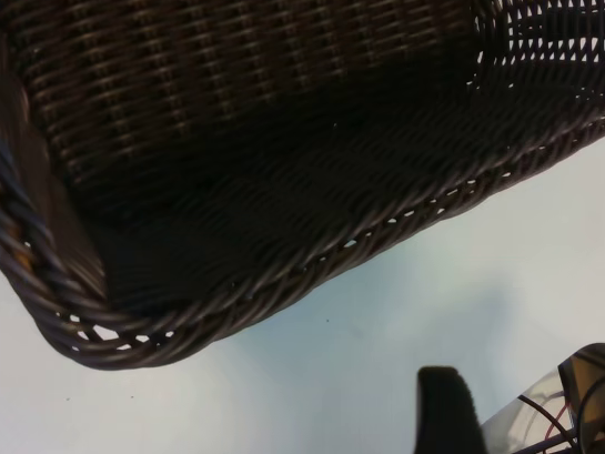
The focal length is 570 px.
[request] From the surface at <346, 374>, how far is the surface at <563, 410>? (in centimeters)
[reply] Close to 17.7 cm.
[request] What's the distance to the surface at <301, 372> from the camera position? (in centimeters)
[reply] Looks like 25.4 cm.
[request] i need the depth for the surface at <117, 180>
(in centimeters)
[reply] About 19.4 cm.
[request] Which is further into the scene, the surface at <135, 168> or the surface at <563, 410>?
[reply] Looks like the surface at <563, 410>.
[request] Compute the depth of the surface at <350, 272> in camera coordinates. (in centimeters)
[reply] About 25.8 cm.
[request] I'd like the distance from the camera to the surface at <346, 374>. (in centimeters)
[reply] Around 26.8 cm.
